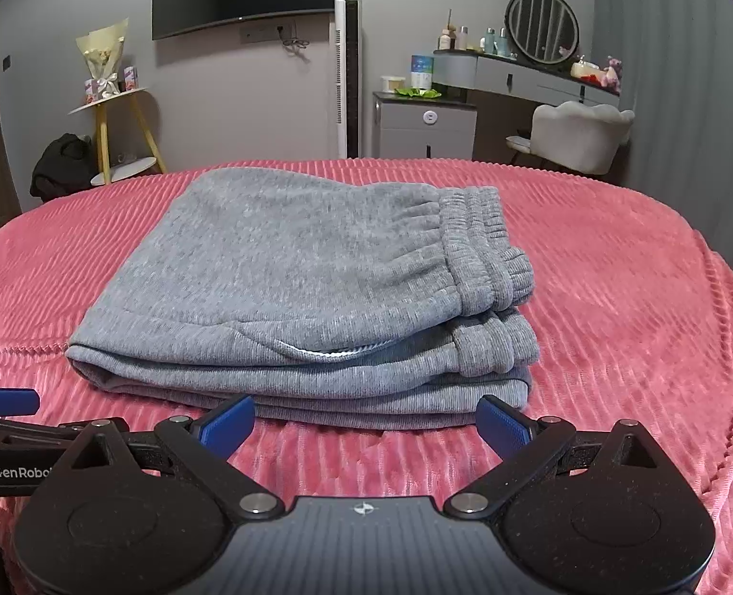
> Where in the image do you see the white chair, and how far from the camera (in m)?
(580, 132), 1.2 m
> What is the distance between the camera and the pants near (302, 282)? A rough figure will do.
About 0.3 m.
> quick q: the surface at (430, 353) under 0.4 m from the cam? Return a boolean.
true
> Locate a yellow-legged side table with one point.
(103, 141)
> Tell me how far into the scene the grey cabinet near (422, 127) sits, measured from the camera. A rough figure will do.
Close to 1.5 m.
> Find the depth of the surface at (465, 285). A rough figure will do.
It's about 0.2 m away.
